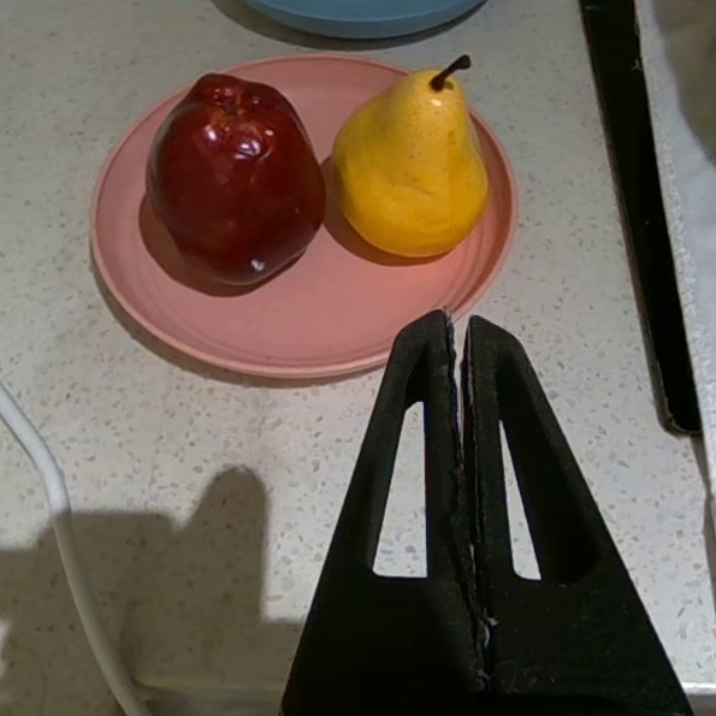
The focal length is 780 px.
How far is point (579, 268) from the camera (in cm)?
35.8
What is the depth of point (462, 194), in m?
0.331
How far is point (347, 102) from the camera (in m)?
0.405
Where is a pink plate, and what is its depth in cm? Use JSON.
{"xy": [307, 326], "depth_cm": 33.9}
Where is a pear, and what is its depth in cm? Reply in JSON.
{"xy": [409, 170], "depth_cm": 31.8}
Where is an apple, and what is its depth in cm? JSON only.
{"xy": [232, 170], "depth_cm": 30.1}
